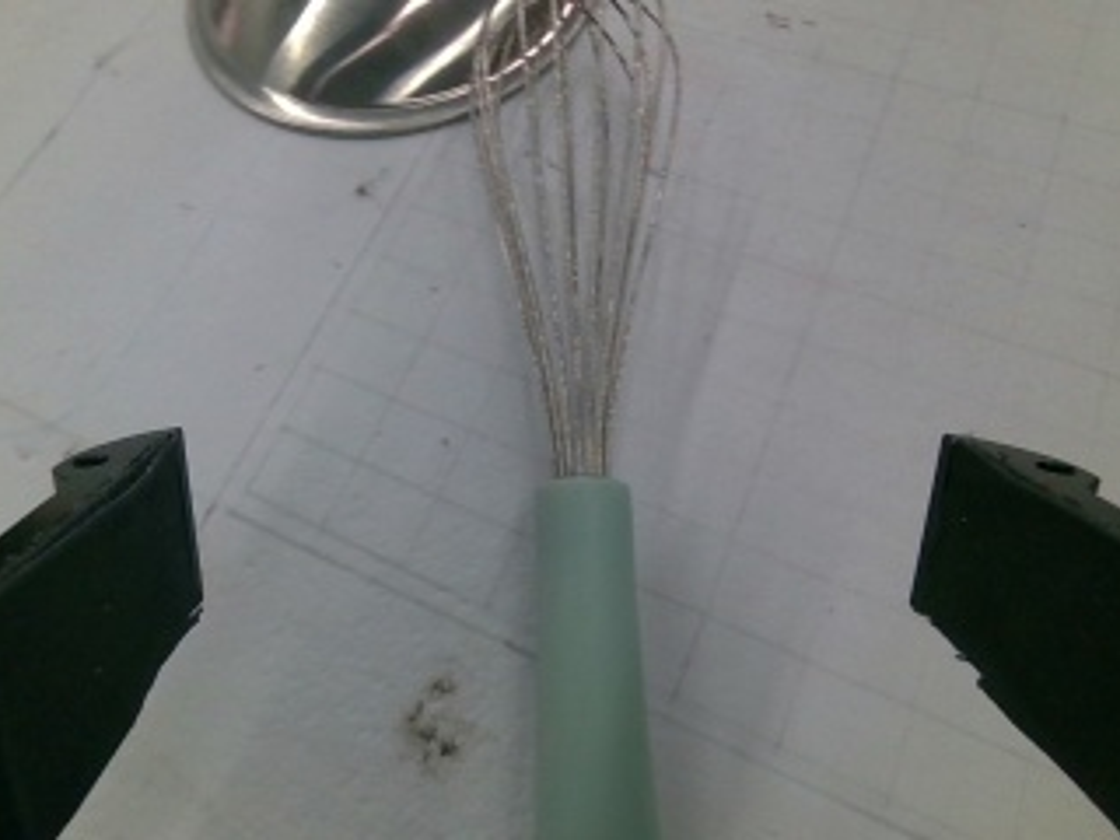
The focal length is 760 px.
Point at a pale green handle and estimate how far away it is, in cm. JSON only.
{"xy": [596, 782], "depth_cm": 14.7}
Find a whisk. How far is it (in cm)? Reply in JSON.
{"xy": [579, 141], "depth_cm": 23.3}
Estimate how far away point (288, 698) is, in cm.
17.7
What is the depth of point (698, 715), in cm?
16.7
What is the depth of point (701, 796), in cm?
16.1
